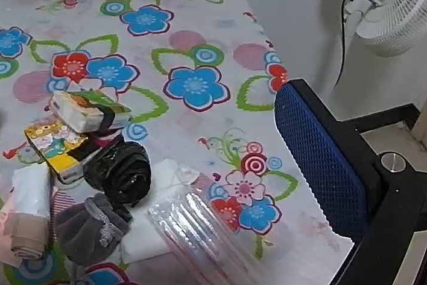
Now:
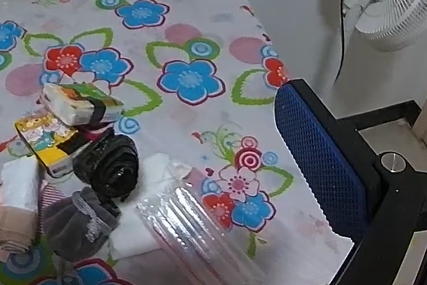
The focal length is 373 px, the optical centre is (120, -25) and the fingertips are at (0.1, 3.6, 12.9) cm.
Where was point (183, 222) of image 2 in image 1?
[193, 225]
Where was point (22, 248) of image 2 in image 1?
[35, 254]
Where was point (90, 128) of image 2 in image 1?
[99, 135]
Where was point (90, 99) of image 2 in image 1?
[99, 106]
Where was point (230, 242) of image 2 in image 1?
[238, 244]
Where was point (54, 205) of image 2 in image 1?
[66, 211]
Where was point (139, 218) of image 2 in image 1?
[150, 223]
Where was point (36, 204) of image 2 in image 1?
[48, 210]
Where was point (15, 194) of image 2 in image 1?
[26, 200]
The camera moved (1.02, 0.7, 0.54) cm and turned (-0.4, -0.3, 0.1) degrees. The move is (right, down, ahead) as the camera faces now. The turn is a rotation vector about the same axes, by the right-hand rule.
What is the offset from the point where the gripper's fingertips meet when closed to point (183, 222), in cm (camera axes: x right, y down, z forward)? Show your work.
Same point in image 1: (193, 225)
Lens distortion: too large to triangulate
Estimated depth ≈ 22.2 cm
Right of the camera ≈ 4.5 cm
Down from the camera ≈ 17.7 cm
From the fingertips = (right, down, depth) − fingertips = (4.5, 17.7, 22.2) − (0.1, 3.6, 12.9) = (4.4, 14.1, 9.3) cm
Between the fingers? no
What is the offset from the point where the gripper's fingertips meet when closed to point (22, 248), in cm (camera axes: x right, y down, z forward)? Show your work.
Same point in image 1: (35, 254)
Lens distortion: too large to triangulate
Estimated depth ≈ 22.0 cm
Right of the camera ≈ -7.5 cm
Down from the camera ≈ 20.7 cm
From the fingertips = (right, down, depth) − fingertips = (-7.5, 20.7, 22.0) − (0.1, 3.6, 12.9) = (-7.6, 17.1, 9.1) cm
Between the fingers? no
